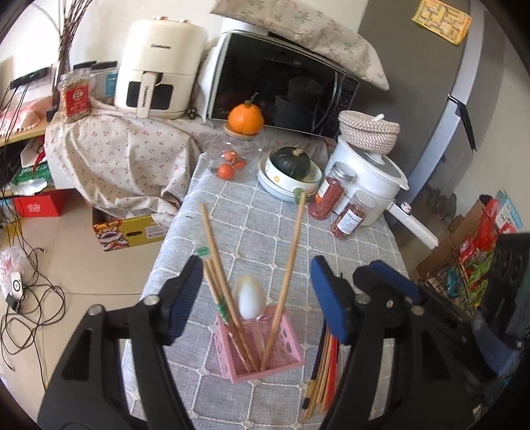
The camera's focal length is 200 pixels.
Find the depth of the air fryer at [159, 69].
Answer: roughly 38.4 centimeters
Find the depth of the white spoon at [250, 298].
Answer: roughly 18.0 centimeters
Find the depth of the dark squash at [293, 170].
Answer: roughly 48.6 centimeters
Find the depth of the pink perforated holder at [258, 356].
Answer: roughly 21.2 centimeters
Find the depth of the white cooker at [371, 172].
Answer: roughly 41.7 centimeters
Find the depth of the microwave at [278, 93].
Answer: roughly 50.1 centimeters
